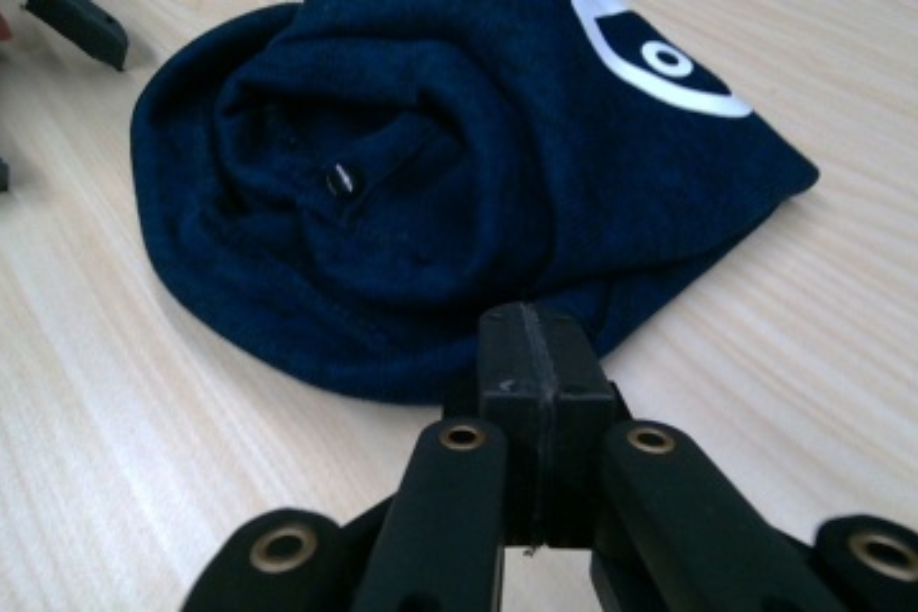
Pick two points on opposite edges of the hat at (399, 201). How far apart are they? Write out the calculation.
Physical span ~ 23.2 cm
Endpoints: (138, 201), (781, 201)
Span in the image = 781 - 138 = 643 px
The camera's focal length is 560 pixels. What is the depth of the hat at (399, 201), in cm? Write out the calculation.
Distance = focal length * physical span / span in the image = 560 * 23.2 / 643 = 20.2 cm
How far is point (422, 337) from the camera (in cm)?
17.4
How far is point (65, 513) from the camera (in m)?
0.157
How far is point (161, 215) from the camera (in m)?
0.195
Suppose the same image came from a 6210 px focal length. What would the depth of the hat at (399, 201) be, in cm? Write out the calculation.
Distance = focal length * physical span / span in the image = 6210 * 23.2 / 643 = 224.1 cm
